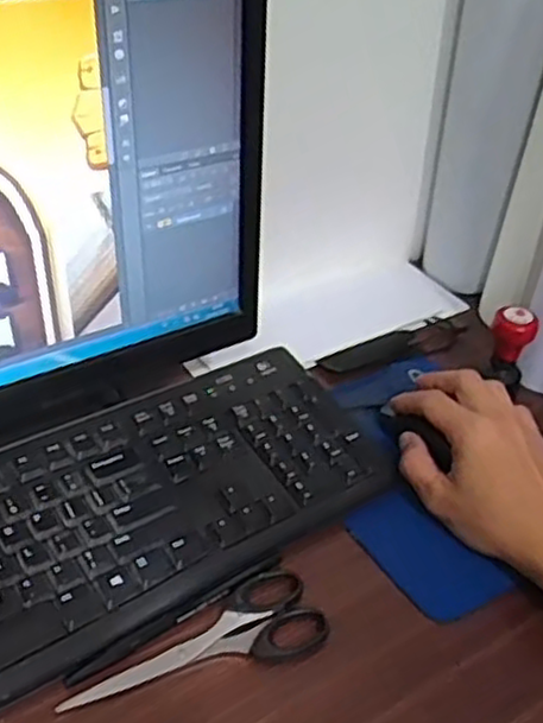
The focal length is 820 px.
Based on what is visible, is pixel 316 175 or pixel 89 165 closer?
pixel 89 165

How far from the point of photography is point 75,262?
0.46 meters

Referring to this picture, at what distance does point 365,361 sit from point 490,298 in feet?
0.52

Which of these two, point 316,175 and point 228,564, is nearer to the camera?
point 228,564

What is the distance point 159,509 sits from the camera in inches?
19.93

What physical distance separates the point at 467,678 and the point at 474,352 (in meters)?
0.32

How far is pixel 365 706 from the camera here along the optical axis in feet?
1.43

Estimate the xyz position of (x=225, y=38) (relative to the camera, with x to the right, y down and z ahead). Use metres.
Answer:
(-0.025, -0.173, 0.453)

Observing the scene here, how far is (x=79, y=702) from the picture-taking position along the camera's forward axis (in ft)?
1.39

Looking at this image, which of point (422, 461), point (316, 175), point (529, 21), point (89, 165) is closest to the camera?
point (89, 165)

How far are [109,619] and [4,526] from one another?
0.09 metres

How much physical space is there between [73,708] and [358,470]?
23.9cm

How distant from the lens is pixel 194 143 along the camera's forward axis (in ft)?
1.56

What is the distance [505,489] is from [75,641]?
0.903ft

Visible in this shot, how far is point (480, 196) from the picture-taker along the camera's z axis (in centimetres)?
73.1

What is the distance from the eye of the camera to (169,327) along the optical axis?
52.6cm

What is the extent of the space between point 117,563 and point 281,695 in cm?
12.1

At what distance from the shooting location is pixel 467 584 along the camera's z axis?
1.651 feet

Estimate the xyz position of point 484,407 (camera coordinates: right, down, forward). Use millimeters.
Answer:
(143, 32, 545)

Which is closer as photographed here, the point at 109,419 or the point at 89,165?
the point at 89,165

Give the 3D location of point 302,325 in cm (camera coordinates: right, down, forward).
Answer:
(3.5, -3.8, 91.5)

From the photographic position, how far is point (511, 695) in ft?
1.43

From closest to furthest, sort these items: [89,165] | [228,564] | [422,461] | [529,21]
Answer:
[89,165] → [228,564] → [422,461] → [529,21]
